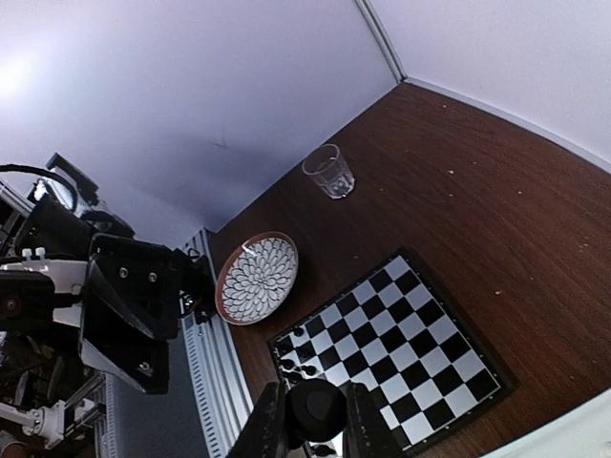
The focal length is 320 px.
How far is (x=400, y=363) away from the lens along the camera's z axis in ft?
1.294

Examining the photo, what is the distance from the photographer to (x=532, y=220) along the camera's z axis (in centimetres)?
41.3

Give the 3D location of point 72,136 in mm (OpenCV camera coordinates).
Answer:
(-574, -216, 613)

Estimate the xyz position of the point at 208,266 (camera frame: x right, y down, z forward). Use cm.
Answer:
(-25.5, 10.0, 78.0)

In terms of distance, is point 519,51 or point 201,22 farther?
point 201,22

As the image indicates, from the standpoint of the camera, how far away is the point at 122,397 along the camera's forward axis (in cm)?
66.0

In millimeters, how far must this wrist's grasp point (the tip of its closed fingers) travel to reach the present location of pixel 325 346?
400

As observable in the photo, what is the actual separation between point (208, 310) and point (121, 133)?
469 mm

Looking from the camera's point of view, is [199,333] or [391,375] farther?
[199,333]

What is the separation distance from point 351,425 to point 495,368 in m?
0.349

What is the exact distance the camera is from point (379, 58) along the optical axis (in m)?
0.818

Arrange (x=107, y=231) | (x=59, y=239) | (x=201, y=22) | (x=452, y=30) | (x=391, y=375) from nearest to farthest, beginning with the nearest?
(x=59, y=239) → (x=107, y=231) → (x=391, y=375) → (x=452, y=30) → (x=201, y=22)

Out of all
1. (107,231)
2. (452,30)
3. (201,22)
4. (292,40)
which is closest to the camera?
(107,231)

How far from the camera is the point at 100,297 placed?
16.8 centimetres

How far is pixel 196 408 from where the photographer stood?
0.532 meters

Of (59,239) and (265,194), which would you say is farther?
(265,194)

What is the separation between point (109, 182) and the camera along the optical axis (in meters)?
0.715

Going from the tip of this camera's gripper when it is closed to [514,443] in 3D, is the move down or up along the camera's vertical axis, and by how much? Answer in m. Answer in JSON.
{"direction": "down", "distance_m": 0.152}

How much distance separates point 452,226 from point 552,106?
0.980ft

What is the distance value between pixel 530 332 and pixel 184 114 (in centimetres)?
80.6

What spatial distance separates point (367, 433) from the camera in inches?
2.52

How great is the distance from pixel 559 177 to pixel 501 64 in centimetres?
24.2

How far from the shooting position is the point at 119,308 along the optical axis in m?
0.158

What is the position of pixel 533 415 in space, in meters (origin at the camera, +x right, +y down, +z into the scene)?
(0.262, 0.222, 0.273)

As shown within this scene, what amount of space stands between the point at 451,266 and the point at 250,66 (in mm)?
625

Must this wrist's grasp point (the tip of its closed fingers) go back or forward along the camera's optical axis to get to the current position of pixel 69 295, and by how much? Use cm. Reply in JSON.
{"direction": "forward", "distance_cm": 8.7}

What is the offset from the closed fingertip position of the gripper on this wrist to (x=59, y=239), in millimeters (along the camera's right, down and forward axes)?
(-212, -44, 124)
